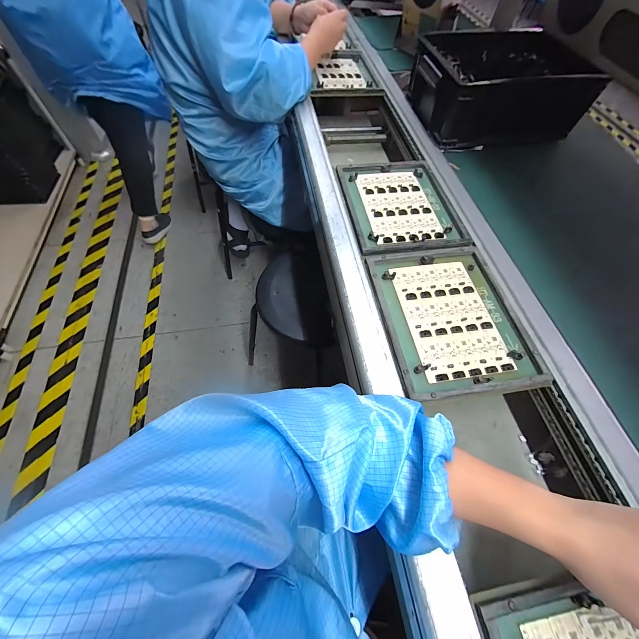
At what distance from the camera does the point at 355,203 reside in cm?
53.1

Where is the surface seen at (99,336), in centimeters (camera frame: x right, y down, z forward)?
(-91.7, 7.0, 116.8)

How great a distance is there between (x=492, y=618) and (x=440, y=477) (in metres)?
0.147

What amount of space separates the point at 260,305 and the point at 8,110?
1.658m

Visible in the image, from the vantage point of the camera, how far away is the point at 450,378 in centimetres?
37.3

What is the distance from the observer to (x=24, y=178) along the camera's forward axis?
1304 mm

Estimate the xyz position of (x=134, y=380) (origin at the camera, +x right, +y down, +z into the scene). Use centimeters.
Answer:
(-71.9, 23.7, 108.7)

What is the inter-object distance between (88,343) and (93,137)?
1369 millimetres

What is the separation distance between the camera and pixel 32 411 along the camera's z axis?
39.55 inches

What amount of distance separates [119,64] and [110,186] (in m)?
0.839

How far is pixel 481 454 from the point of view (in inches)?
16.48

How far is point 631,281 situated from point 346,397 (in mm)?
584

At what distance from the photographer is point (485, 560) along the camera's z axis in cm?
35.8

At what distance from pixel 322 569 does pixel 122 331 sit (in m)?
1.187

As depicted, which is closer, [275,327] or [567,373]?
[567,373]

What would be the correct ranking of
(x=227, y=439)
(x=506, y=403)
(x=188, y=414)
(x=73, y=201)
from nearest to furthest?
(x=227, y=439) < (x=188, y=414) < (x=506, y=403) < (x=73, y=201)

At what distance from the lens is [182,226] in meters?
1.448

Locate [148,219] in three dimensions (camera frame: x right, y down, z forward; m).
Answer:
(-0.825, -0.481, 1.346)

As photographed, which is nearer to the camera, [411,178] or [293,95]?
[411,178]

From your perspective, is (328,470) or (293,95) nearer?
(328,470)

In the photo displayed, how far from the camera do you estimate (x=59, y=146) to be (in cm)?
160.1

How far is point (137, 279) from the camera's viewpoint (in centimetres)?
132.2

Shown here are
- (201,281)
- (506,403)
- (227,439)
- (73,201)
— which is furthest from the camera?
(73,201)
